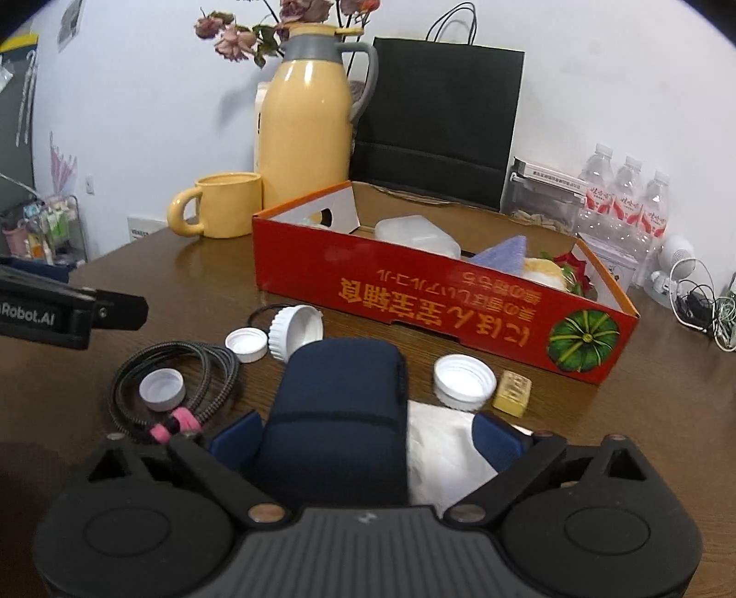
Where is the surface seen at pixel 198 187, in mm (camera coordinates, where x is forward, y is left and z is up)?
(378, 223, 188)

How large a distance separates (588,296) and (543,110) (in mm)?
397

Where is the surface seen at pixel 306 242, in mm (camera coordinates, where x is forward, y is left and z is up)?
(264, 50, 71)

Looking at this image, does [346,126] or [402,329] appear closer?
[402,329]

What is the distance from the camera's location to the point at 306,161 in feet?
1.382

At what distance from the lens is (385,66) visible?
1.437ft

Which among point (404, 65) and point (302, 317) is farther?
point (404, 65)

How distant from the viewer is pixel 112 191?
3.287ft

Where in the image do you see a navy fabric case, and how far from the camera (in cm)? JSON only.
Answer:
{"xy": [338, 410], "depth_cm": 15.4}

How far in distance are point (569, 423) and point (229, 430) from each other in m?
0.215

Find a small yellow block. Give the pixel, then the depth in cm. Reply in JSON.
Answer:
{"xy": [512, 392], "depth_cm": 21.2}

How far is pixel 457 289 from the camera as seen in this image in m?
0.243

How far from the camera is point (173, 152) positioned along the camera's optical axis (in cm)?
80.3

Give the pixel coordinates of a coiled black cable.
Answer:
(205, 376)

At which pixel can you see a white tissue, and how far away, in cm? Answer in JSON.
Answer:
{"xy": [442, 456], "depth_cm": 16.6}

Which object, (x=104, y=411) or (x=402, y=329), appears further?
(x=402, y=329)

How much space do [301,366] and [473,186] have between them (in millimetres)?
432

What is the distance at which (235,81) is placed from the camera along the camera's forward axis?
0.633m

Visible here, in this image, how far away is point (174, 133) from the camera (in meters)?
0.770

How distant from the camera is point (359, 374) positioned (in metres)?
0.175

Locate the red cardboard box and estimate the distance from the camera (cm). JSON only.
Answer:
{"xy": [442, 304], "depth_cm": 25.4}

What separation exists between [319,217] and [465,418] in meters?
0.290
